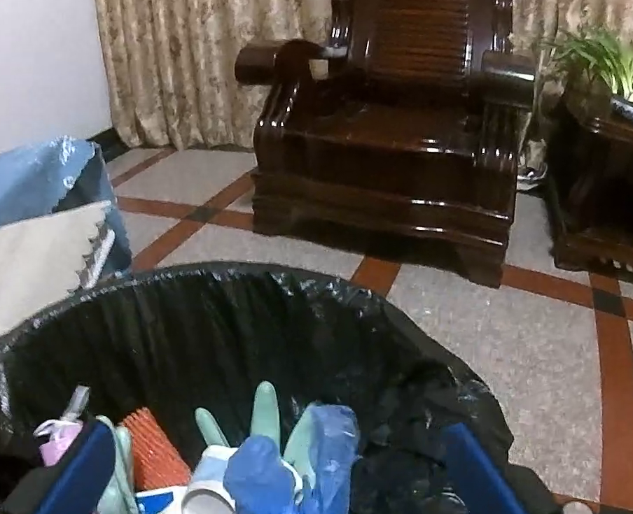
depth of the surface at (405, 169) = 110.2cm.
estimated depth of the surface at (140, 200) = 176.2cm.
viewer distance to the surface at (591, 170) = 103.9cm.
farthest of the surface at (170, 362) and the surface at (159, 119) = The surface at (159, 119).
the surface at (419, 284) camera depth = 115.4cm.
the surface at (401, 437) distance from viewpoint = 19.8cm.
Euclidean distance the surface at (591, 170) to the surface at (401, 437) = 118.1cm.
